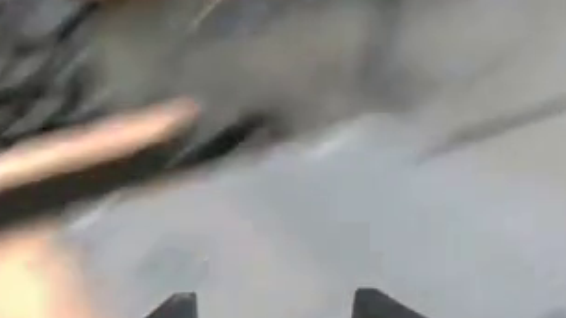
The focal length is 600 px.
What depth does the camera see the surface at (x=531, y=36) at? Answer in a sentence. In camera coordinates, the surface at (x=531, y=36) has a depth of 362.9cm.
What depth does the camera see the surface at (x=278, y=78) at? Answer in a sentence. In camera coordinates, the surface at (x=278, y=78) has a depth of 324.9cm.
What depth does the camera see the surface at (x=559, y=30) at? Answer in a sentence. In camera coordinates, the surface at (x=559, y=30) has a depth of 369.4cm.
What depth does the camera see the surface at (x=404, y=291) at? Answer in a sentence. In camera coordinates, the surface at (x=404, y=291) has a depth of 50.4cm.
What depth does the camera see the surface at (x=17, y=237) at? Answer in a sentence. In camera coordinates, the surface at (x=17, y=237) has a depth of 56.9cm.
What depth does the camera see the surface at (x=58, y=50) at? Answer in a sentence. In camera coordinates, the surface at (x=58, y=50) has a depth of 224.3cm.
